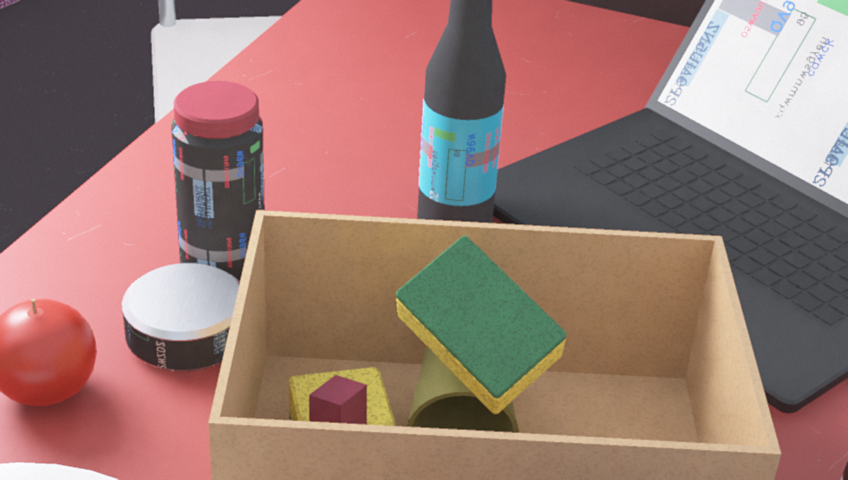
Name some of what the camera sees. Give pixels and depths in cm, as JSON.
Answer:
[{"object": "sponge", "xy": [480, 324], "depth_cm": 78.9}, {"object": "can", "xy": [180, 316], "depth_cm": 91.2}]

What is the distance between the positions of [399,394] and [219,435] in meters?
0.22

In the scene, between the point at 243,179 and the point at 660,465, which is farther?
the point at 243,179

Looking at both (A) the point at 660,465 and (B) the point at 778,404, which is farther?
(B) the point at 778,404

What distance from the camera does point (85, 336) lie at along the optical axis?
2.847 feet

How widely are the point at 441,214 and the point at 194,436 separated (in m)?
0.28

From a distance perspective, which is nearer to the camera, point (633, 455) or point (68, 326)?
point (633, 455)

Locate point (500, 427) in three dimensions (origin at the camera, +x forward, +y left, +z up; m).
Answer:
(0.855, -0.048, -0.119)

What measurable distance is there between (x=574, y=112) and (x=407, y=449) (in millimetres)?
593

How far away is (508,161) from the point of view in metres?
1.16

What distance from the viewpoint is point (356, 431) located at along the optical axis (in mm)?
706

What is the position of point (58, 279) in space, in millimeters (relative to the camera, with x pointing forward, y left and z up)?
(996, 269, -29)

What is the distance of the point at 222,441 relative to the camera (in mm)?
713

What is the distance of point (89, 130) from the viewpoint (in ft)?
9.79

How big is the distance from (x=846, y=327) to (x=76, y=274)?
0.56 meters

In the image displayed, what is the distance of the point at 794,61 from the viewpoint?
45.30 inches

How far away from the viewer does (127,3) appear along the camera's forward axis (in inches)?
138.40

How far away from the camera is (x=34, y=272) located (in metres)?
1.00
